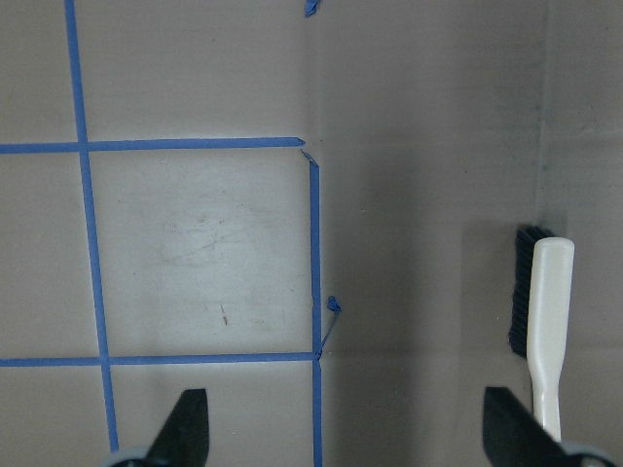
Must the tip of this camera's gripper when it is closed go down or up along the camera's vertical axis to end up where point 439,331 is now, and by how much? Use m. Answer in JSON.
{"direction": "down", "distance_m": 0.050}

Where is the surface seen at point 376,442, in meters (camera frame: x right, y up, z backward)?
(0.073, -0.242, -0.529)

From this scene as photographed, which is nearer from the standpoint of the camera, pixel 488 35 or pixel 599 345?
pixel 488 35

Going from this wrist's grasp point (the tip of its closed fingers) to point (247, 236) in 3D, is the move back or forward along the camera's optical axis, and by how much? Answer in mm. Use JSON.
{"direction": "forward", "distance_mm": 326}

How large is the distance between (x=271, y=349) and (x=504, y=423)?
40.0 cm

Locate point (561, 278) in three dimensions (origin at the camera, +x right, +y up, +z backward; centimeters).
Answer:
(24.3, -4.2, -44.3)

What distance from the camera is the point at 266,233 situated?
0.486m

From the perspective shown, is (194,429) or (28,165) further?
(28,165)

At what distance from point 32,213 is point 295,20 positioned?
1.119 feet

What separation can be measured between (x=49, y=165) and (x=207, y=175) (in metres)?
0.166

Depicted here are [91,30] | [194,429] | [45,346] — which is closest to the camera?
[194,429]

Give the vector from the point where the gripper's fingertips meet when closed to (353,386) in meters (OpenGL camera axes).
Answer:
(0.033, -0.116, -0.357)

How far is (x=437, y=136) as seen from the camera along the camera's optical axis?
470 millimetres

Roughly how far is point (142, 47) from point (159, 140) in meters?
0.093

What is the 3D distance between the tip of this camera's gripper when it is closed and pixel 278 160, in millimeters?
345

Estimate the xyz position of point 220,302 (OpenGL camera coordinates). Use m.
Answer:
(-0.103, -0.074, -0.498)

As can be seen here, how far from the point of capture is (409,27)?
0.452 m

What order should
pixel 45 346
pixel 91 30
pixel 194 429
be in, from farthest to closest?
pixel 45 346, pixel 91 30, pixel 194 429

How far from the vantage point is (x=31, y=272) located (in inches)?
19.31

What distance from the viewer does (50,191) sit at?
1.561ft

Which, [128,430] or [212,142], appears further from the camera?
[128,430]

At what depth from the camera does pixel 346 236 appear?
0.488 metres

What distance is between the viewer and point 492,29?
0.452 meters

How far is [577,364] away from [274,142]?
42.3cm

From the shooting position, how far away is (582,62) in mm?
458

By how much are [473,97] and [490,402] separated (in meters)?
0.393

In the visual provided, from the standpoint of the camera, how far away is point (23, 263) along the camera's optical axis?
489mm
